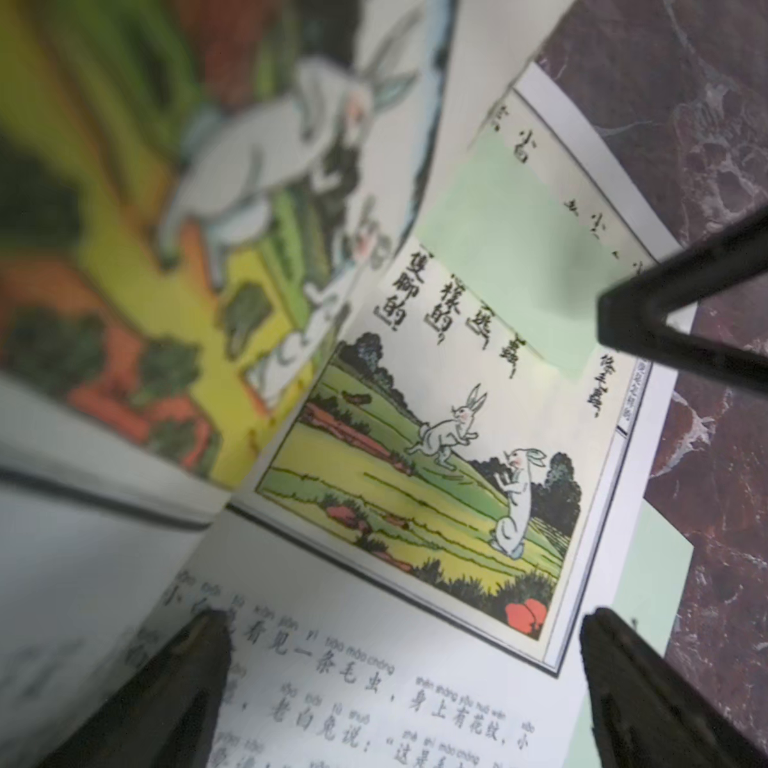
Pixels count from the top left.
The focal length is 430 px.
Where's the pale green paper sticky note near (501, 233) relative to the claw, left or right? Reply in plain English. The pale green paper sticky note near (501, 233)? right.
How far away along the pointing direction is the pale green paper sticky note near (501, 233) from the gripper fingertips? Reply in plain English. That'd be 91 millimeters.
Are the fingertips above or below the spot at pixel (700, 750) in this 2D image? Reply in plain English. In the 2D image, the fingertips are above the spot at pixel (700, 750).
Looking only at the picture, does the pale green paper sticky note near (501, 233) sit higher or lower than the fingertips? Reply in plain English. The pale green paper sticky note near (501, 233) is higher in the picture.
